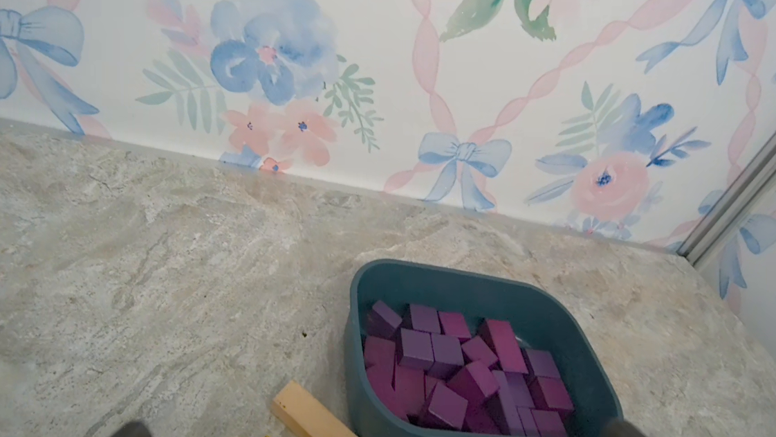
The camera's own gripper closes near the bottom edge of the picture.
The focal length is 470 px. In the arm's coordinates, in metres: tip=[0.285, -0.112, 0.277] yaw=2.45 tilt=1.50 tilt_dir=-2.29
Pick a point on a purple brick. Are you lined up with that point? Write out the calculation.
Purple brick: at (382, 320)
Going straight down, the gripper lands: below the image
Error right in the image: about 0.083 m
Error up in the image: about 0.251 m
Image right, in the arm's axes = (cos(yaw), sin(yaw)) = (cos(2.45), sin(2.45)) = (-0.770, 0.638)
Image up, in the arm's axes = (-sin(yaw), cos(yaw)) = (-0.638, -0.770)
Move = error right * image right + error up * image up = 0.083 * (-0.770, 0.638) + 0.251 * (-0.638, -0.770) = (-0.224, -0.140) m
Target = tip + move = (0.285, -0.112) + (-0.224, -0.140) = (0.061, -0.252) m
Distance to move = sqrt((-0.224)^2 + (-0.140)^2) = 0.264 m
Lined up (within 0.02 m)? 0.264 >= 0.02, so no
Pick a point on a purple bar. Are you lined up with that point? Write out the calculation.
Purple bar: at (423, 320)
Going straight down, the gripper lands: below the image
Error right in the image: about 0.125 m
Error up in the image: about 0.260 m
Image right, in the arm's axes = (cos(yaw), sin(yaw)) = (cos(2.45), sin(2.45)) = (-0.770, 0.638)
Image up, in the arm's axes = (-sin(yaw), cos(yaw)) = (-0.638, -0.770)
Move = error right * image right + error up * image up = 0.125 * (-0.770, 0.638) + 0.260 * (-0.638, -0.770) = (-0.262, -0.120) m
Target = tip + move = (0.285, -0.112) + (-0.262, -0.120) = (0.023, -0.232) m
Distance to move = sqrt((-0.262)^2 + (-0.120)^2) = 0.288 m
Lined up (within 0.02 m)? 0.288 >= 0.02, so no
